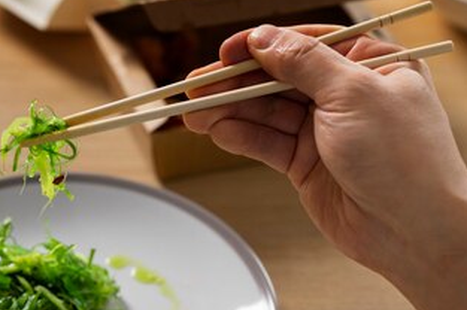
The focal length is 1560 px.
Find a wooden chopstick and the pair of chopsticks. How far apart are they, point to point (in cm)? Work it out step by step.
Wooden chopstick: at (224, 97), depth: about 72.4 cm
Pair of chopsticks: at (224, 73), depth: about 73.8 cm
Offset in the image plane: about 1.2 cm
Depth offset = 73.8 - 72.4 = 1.4 cm
Total distance = sqrt(offset in the image plane^2 + depth offset^2) = sqrt(1.2^2 + 1.4^2) = 1.8 cm
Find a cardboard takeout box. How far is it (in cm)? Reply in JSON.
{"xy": [202, 32], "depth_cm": 94.3}
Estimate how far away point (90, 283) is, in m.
0.784
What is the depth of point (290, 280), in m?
0.830
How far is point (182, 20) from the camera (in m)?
0.899
